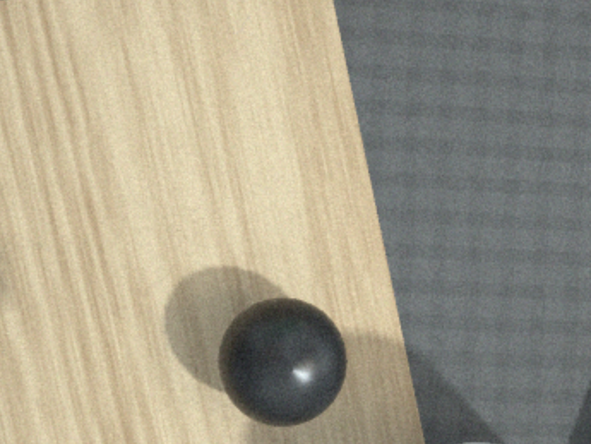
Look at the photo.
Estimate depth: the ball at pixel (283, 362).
About 28.5cm.

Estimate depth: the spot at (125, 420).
About 32.7cm.

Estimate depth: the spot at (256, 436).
About 33.3cm.

